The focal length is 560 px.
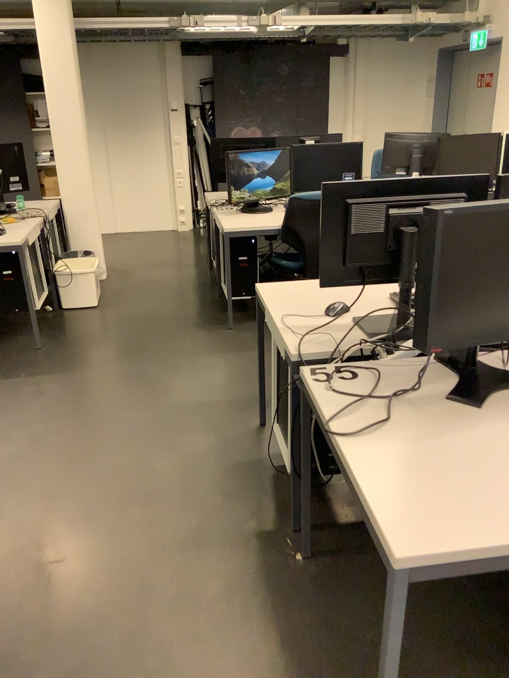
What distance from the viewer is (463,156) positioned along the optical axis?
4.52m

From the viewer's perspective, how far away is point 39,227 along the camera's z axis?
165 inches

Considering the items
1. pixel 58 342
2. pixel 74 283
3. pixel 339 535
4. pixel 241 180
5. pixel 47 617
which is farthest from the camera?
pixel 74 283

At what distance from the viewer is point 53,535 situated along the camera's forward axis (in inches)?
83.0

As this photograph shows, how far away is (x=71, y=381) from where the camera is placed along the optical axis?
3279 mm

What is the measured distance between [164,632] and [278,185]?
130 inches

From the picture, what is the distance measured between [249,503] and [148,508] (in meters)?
0.40

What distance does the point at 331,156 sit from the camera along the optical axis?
4297 mm

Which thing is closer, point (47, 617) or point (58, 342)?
point (47, 617)

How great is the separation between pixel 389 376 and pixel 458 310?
0.30 m

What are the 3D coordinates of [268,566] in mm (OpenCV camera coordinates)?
(49, 808, 1933)

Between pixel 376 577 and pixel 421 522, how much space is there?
944 mm

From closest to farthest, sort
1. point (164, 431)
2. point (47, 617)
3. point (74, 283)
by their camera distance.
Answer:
point (47, 617) < point (164, 431) < point (74, 283)

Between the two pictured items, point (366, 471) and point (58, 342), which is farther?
point (58, 342)

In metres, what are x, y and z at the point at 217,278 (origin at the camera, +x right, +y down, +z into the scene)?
(-0.26, -0.39, 4.06)

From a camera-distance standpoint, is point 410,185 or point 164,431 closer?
point 410,185

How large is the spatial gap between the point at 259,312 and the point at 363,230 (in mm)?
903

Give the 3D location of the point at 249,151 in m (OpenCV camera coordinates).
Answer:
(-0.03, -1.32, 4.11)

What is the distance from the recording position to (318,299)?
7.51 feet

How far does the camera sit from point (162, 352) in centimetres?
365

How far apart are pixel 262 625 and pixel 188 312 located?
284 cm

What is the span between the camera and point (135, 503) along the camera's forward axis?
7.43ft

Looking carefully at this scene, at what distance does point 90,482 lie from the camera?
240 centimetres
